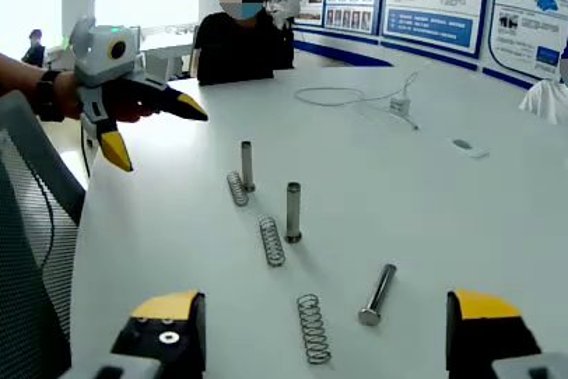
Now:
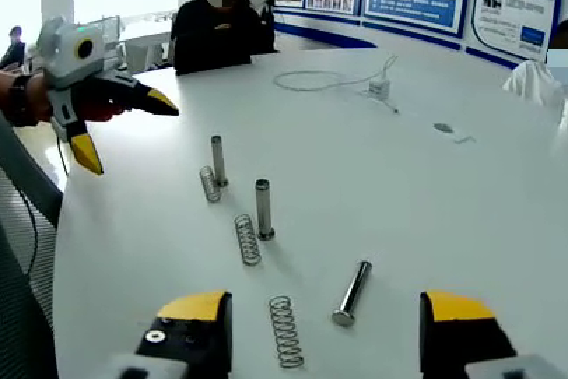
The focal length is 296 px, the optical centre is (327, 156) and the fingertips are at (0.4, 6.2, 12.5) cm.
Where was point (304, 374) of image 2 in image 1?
[330, 370]
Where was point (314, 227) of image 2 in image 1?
[339, 231]
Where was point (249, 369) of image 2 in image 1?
[273, 366]
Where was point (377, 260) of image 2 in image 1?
[399, 263]
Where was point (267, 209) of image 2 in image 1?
[297, 212]
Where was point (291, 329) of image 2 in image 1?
[319, 326]
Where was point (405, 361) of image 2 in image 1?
[429, 360]
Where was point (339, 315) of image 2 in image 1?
[366, 313]
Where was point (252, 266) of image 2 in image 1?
[276, 267]
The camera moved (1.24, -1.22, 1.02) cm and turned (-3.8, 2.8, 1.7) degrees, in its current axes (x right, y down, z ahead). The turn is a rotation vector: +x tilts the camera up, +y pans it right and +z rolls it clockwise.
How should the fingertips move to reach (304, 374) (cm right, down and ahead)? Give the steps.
Match in image 1: (330, 370)
Lens distortion: too large to triangulate
Depth ≈ 15.0 cm
Right of the camera ≈ -1.5 cm
Down from the camera ≈ 13.8 cm
From the fingertips = (right, down, depth) − fingertips = (-1.5, 13.8, 15.0) − (0.4, 6.2, 12.5) = (-1.9, 7.6, 2.5) cm
Between the fingers? no
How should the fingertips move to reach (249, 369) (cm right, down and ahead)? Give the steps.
Match in image 1: (273, 366)
Lens distortion: too large to triangulate
Depth ≈ 14.8 cm
Right of the camera ≈ -4.9 cm
Down from the camera ≈ 13.6 cm
From the fingertips = (right, down, depth) − fingertips = (-4.9, 13.6, 14.8) − (0.4, 6.2, 12.5) = (-5.3, 7.4, 2.3) cm
Between the fingers? no
